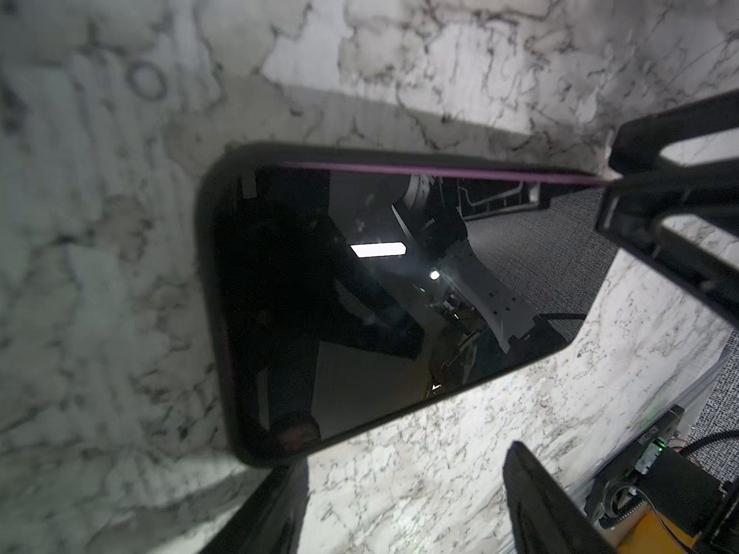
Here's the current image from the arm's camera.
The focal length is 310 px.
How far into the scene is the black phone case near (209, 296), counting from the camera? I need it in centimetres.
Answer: 7.1 centimetres.
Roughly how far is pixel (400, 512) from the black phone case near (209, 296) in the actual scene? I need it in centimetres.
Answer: 12.2 centimetres.
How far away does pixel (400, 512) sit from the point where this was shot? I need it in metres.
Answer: 0.134 metres.
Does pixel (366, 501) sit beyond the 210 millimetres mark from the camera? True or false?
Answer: False.
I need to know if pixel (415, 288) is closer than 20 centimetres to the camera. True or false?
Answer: True.
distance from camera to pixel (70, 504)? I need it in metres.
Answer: 0.073 metres.
